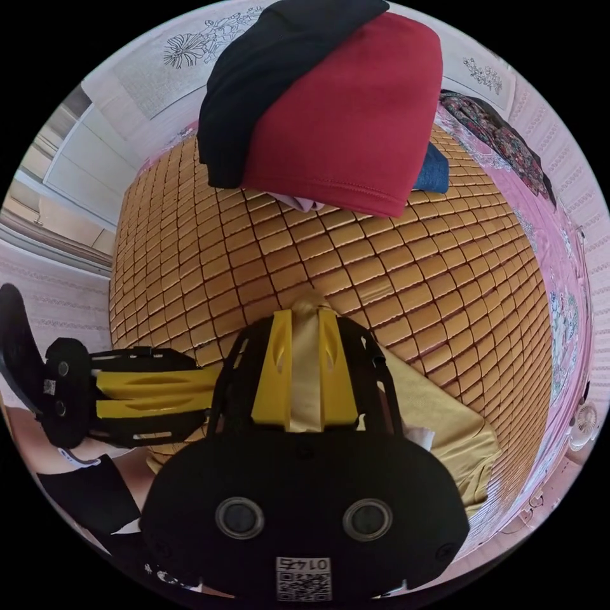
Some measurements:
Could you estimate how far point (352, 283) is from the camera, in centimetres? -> 17 cm
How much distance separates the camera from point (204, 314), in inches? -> 7 in
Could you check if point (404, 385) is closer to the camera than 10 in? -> Yes
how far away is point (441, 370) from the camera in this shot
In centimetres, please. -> 15 cm
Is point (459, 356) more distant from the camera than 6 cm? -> Yes
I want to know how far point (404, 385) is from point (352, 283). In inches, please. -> 5 in
